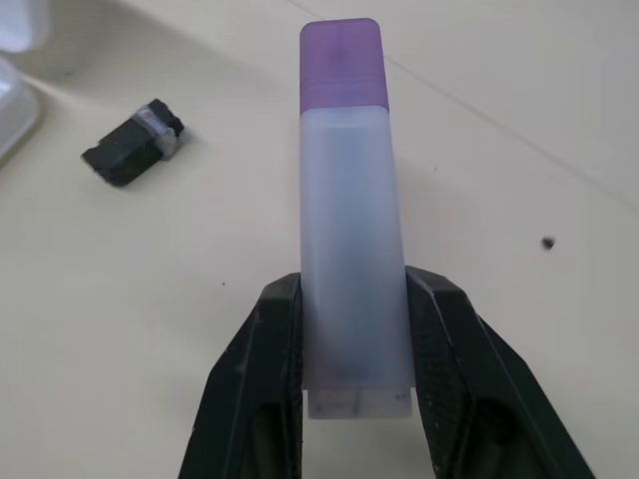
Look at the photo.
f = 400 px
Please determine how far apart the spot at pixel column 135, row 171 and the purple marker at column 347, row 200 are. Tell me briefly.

Best guess: 11.3 centimetres.

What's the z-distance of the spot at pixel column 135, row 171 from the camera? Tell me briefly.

Depth: 16.4 centimetres.

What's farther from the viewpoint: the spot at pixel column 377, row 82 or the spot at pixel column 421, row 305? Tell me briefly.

The spot at pixel column 377, row 82 is deeper.

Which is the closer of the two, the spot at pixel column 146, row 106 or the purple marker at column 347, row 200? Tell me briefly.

The purple marker at column 347, row 200, it seems.

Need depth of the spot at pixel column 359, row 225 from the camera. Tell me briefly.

Around 8.9 centimetres.

